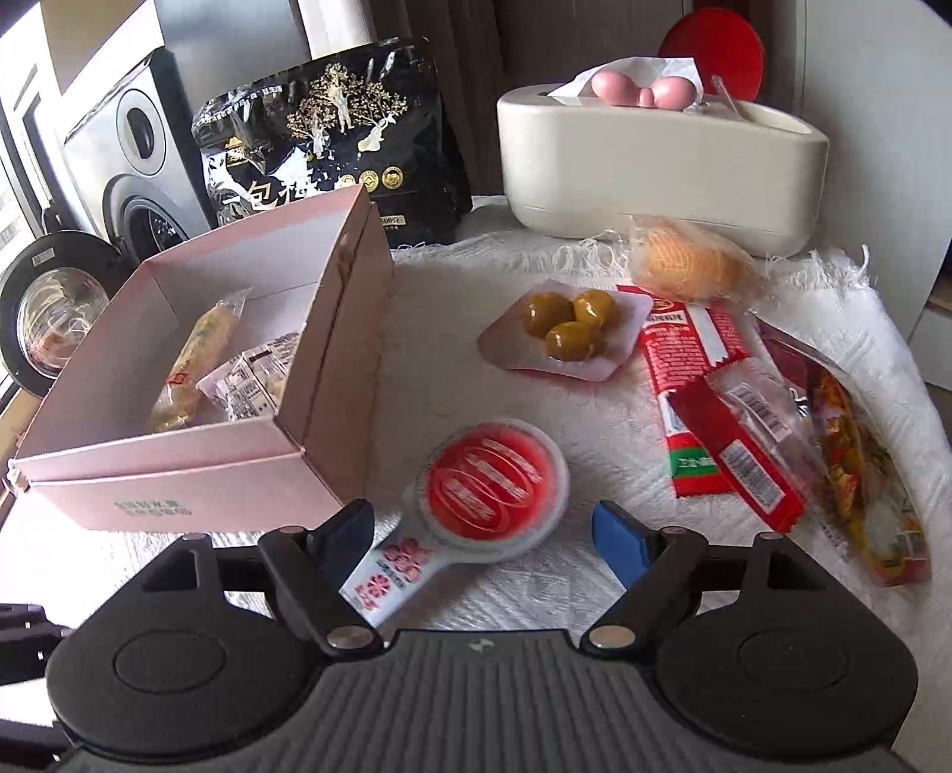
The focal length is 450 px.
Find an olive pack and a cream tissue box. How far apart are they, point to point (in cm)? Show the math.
Olive pack: at (567, 332), depth ≈ 21.2 cm
Cream tissue box: at (654, 160), depth ≈ 23.3 cm
Gap across the image ≈ 13.5 cm
Depth gap = 23.3 - 21.2 = 2.1 cm
Total distance = sqrt(gap across the image^2 + depth gap^2) = sqrt(13.5^2 + 2.1^2) = 13.7 cm
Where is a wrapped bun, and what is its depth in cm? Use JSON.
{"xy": [683, 267], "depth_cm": 19.7}
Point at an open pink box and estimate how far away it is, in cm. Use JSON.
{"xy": [178, 475], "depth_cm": 13.8}
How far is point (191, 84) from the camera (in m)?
0.45
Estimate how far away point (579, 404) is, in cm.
20.0
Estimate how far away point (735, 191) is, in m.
0.23
